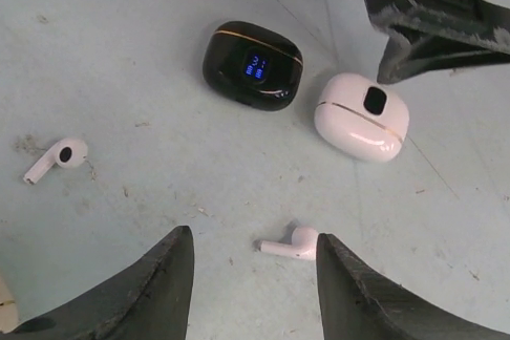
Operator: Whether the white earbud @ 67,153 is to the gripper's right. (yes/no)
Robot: No.
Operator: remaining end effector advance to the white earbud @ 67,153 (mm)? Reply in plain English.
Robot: The forward offset of the white earbud @ 67,153 from the gripper's fingertips along the approach axis is 65 mm.
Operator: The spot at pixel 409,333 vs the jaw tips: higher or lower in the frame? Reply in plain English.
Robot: The spot at pixel 409,333 is lower in the frame.
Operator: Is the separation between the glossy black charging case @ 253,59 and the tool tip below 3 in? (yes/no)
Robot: No.
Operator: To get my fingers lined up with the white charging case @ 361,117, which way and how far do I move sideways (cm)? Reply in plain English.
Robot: The lateral shift required before the jaws line up with the white charging case @ 361,117 is 6.0 cm right.
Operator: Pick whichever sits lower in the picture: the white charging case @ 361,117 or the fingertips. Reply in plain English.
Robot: The fingertips are lower in the picture.
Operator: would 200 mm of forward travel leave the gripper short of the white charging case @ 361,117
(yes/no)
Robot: No.
